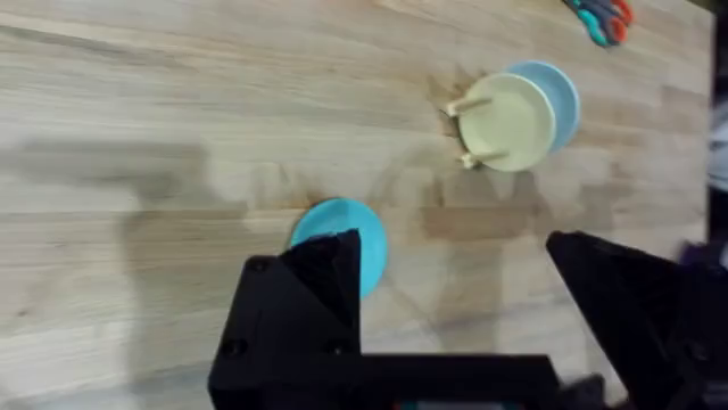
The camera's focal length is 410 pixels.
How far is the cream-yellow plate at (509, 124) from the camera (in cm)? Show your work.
True size ≈ 10.9 cm
Edge pixels: (506, 74), (506, 170)
Size in pixels = 170 - 74 = 96 px
Distance from the camera = focal length * true size / size in pixels = 410 * 10.9 / 96 = 46.6 cm
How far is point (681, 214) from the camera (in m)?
0.836
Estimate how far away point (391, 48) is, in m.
0.477
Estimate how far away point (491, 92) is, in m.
0.469
